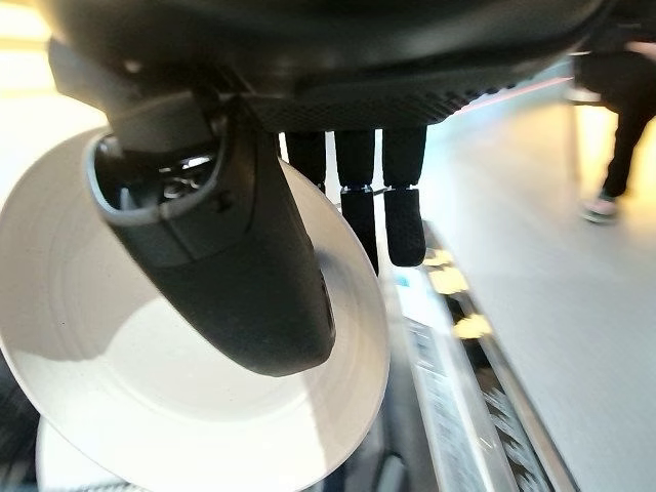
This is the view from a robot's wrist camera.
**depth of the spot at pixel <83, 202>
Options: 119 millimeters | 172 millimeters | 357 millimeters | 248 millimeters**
119 millimeters

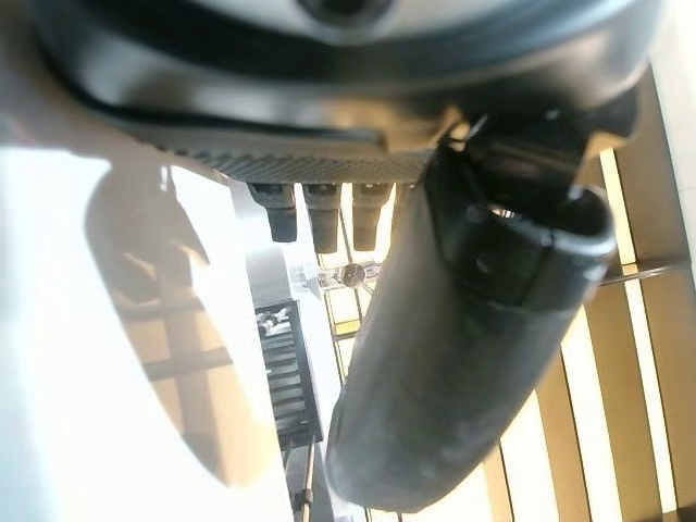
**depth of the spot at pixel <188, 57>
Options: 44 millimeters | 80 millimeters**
44 millimeters

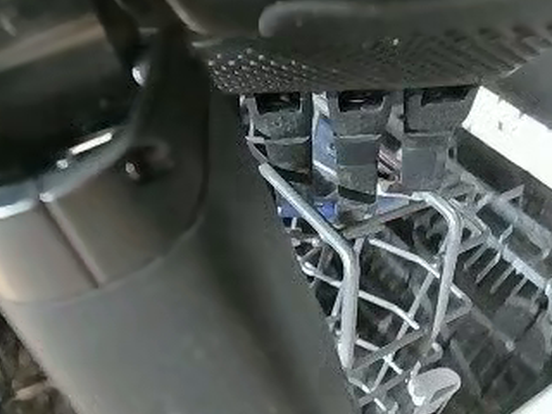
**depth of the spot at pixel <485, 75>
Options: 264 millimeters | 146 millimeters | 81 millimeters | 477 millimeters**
81 millimeters

